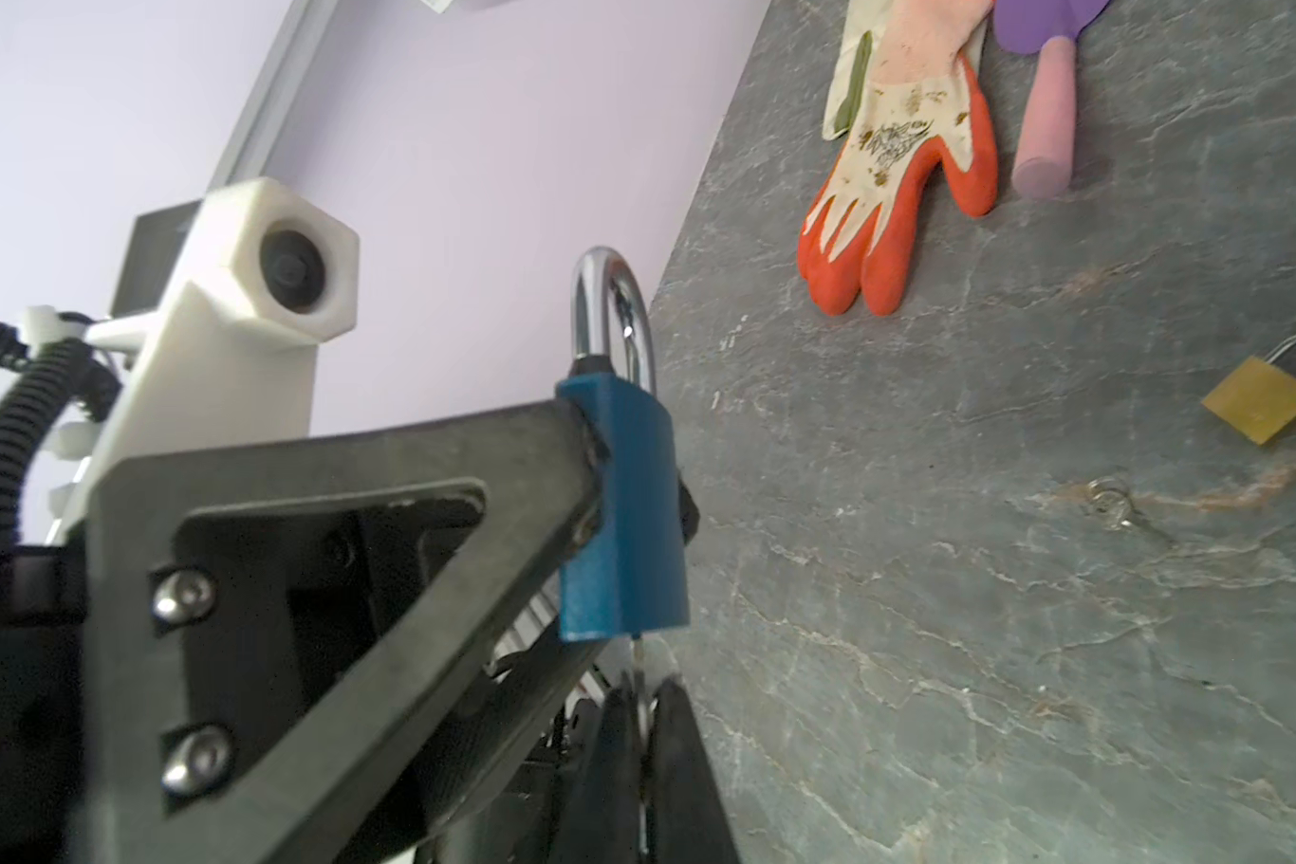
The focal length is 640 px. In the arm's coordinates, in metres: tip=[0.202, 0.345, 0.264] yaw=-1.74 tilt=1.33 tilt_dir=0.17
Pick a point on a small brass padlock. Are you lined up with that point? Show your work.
Small brass padlock: at (1260, 397)
Spot straight below the gripper: (634, 723)
Gap right in the picture ≈ 0.069 m
Gap up in the picture ≈ 0.118 m
Picture right, in the arm's axes = (cos(yaw), sin(yaw)) = (cos(-1.74), sin(-1.74)) = (-0.168, -0.986)
Picture up, in the arm's axes = (-sin(yaw), cos(yaw)) = (0.986, -0.168)
Move = gap right × picture right + gap up × picture up = 0.069 × (-0.168, -0.986) + 0.118 × (0.986, -0.168) = (0.105, -0.088) m
Goal = tip + move = (0.202, 0.345) + (0.105, -0.088) = (0.307, 0.257) m
Length of the move = √(0.105² + (-0.088)²) = 0.137 m
Lined up (within 0.02 m)? 0.137 ≥ 0.02, so no
